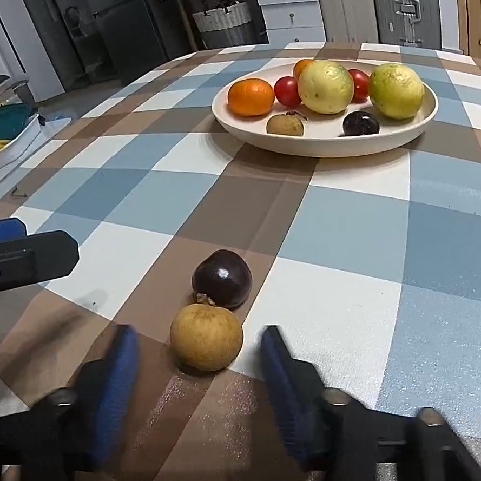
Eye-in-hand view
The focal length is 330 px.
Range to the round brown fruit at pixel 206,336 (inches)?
4.7 in.
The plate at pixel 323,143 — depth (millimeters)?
It's roughly 185 mm from the lens.
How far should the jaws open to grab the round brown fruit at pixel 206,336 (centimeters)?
I'd put it at 2.8 cm.
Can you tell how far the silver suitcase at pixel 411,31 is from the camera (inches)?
Roughly 44.1 in.
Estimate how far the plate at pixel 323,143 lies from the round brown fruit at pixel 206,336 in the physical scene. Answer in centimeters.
Approximately 13.9 cm.
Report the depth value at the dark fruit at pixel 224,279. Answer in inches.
It's about 5.6 in away.
